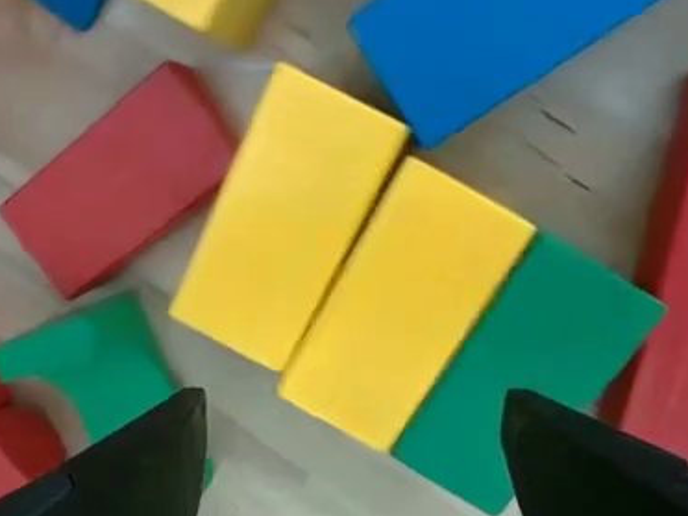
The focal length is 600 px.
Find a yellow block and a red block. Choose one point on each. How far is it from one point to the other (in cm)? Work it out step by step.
Yellow block: pixel (446, 241), depth ≈ 12.7 cm
Red block: pixel (124, 182), depth ≈ 14.7 cm
Offset across the image ≈ 7.6 cm
Depth offset = 14.7 − 12.7 = 2.0 cm
Straight-line distance = √(offset across the image² + depth offset²) = √(7.6² + 2.0²) = 7.9 cm
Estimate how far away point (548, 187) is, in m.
0.145
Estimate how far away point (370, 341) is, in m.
0.137
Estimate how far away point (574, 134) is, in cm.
14.1
